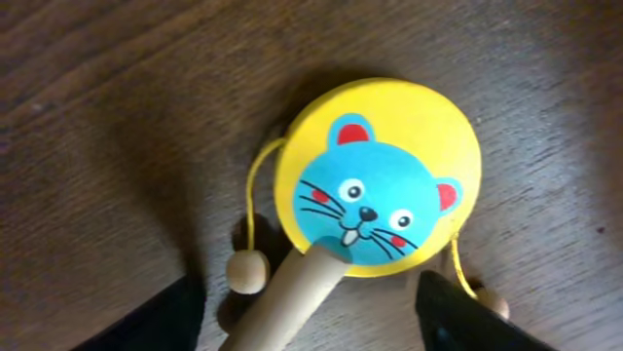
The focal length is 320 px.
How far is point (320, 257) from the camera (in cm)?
7.9
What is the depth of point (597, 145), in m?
0.085
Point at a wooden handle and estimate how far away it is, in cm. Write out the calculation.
Location: (293, 296)
Edges: (264, 291), (305, 322)
Size in pixels = √((305 − 264)² + (322 − 291)²) = 51 px
True size ≈ 1.4 cm
Distance = focal length × true size ÷ size in pixels = 320 × 1.4 ÷ 51 = 8.8 cm
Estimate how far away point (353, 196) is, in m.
0.074
